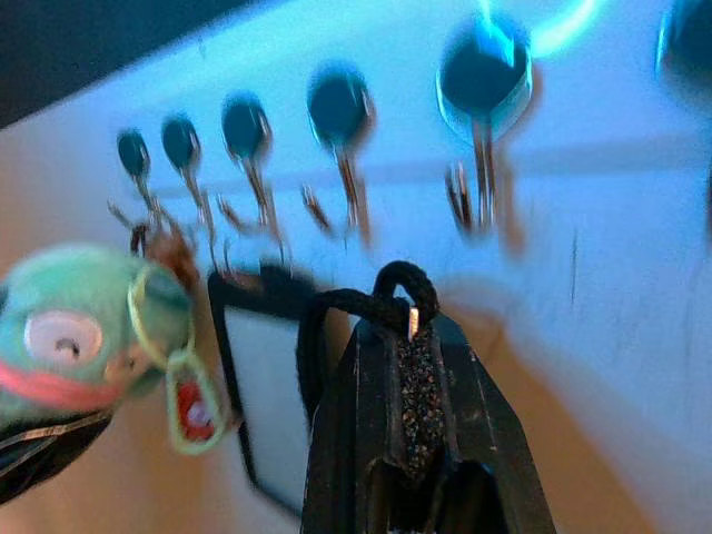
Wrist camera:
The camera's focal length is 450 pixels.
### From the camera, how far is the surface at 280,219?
0.149 m

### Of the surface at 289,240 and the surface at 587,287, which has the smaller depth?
The surface at 587,287

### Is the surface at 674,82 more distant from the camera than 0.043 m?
Yes

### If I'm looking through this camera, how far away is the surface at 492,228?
0.103 m

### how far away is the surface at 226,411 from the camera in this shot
0.191 m

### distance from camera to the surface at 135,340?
0.162 m

